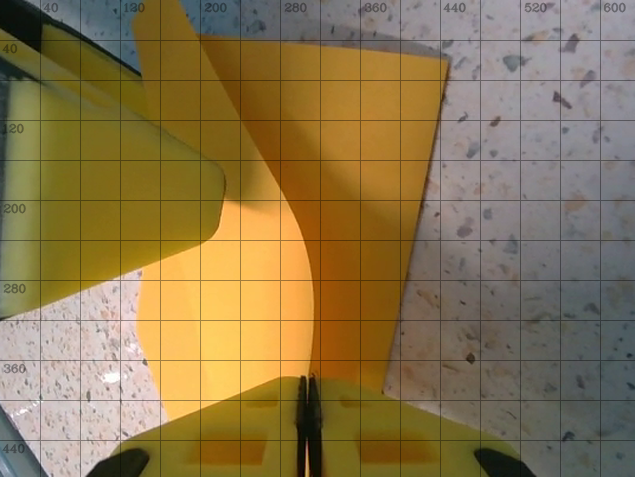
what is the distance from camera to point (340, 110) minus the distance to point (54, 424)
-107 mm

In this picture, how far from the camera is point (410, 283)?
107 mm

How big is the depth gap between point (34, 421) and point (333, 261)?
117 mm

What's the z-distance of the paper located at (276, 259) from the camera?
120 mm

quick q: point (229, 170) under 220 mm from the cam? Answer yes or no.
Yes

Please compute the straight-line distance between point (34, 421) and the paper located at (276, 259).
195 mm

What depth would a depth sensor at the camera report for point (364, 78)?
108 mm

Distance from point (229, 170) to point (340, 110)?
34 mm

